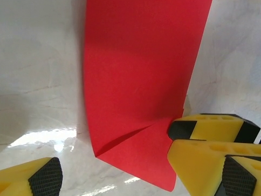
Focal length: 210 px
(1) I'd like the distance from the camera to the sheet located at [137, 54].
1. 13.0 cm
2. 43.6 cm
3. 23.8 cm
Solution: 1
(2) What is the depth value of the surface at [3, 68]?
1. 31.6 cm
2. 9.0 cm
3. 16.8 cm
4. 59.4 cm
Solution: 2
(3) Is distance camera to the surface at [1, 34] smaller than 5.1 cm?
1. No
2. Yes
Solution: 1
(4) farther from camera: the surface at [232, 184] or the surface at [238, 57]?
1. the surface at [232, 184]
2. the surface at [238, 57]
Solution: 2
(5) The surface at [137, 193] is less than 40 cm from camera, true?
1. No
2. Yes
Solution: 2
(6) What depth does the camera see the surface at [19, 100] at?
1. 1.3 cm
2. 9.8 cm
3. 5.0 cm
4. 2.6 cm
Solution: 2
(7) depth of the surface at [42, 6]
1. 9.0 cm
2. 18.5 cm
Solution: 1
